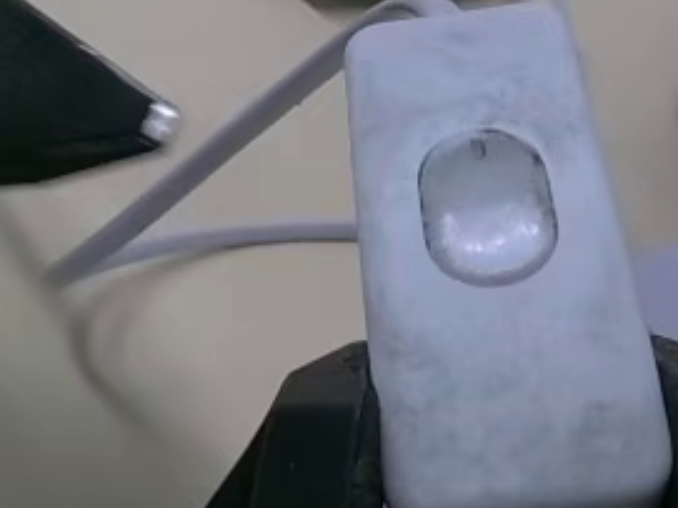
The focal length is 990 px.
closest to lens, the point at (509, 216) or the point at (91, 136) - the point at (509, 216)
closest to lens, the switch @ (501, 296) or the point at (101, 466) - the switch @ (501, 296)
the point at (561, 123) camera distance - 94 millimetres
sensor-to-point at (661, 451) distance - 78 millimetres
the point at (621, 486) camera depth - 77 millimetres
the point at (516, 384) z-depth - 82 millimetres
